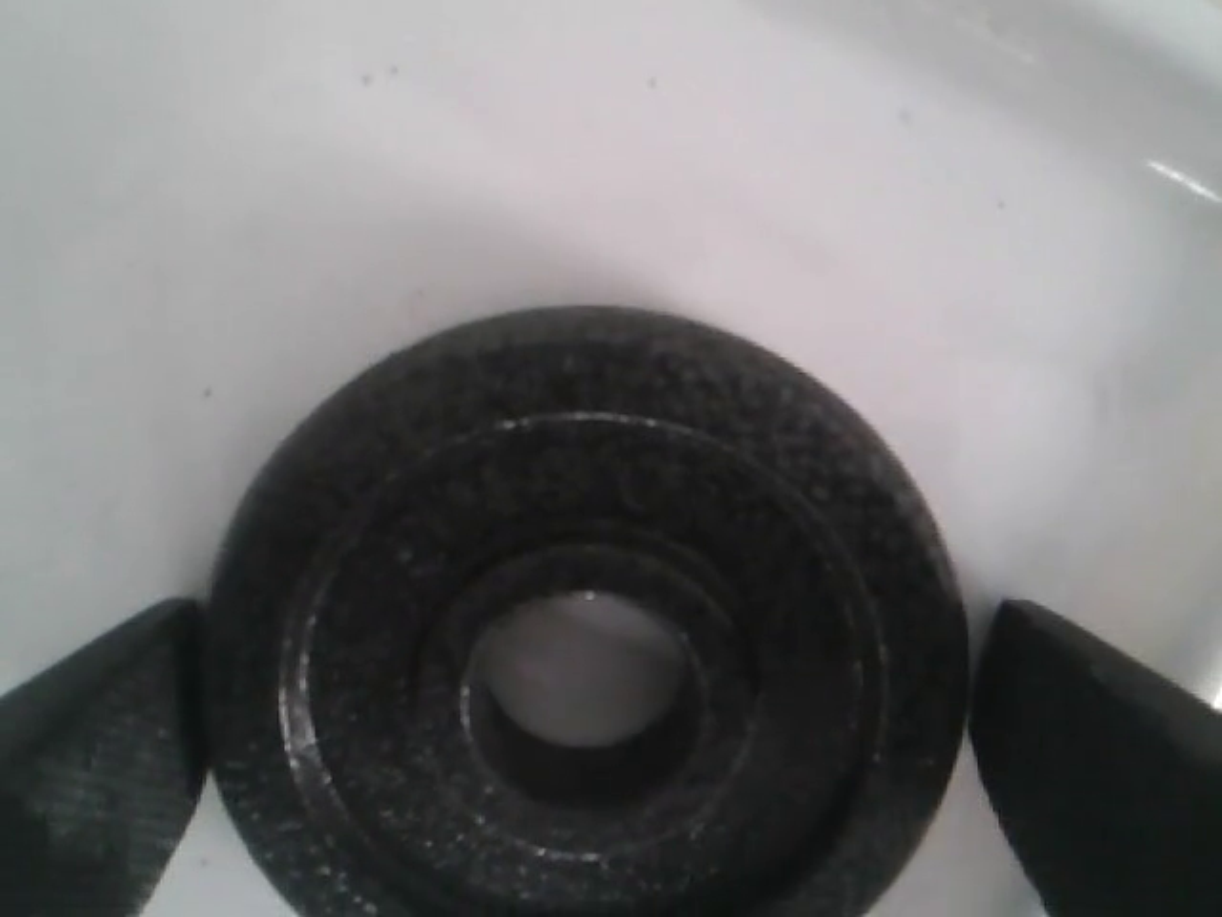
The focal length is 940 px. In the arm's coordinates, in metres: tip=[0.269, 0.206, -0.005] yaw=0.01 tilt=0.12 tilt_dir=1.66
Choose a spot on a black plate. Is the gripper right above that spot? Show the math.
Black plate: pixel (764, 572)
Where the gripper would land: (603, 668)
Error right in the image: about 0.017 m
Error up in the image: about 0.019 m
Image right, in the arm's axes = (cos(yaw), sin(yaw)) = (cos(0.01), sin(0.01)) = (1.000, 0.010)
Image up, in the arm's axes = (-sin(yaw), cos(yaw)) = (-0.010, 1.000)
Move = error right * image right + error up * image up = 0.017 * (1.000, 0.010) + 0.019 * (-0.010, 1.000) = (0.017, 0.019) m
Goal = tip + move = (0.269, 0.206) + (0.017, 0.019) = (0.286, 0.225) m
Length of the move = sqrt(0.017^2 + 0.019^2) = 0.025 m
Lined up (within 0.02 m)? 0.025 >= 0.02, so no
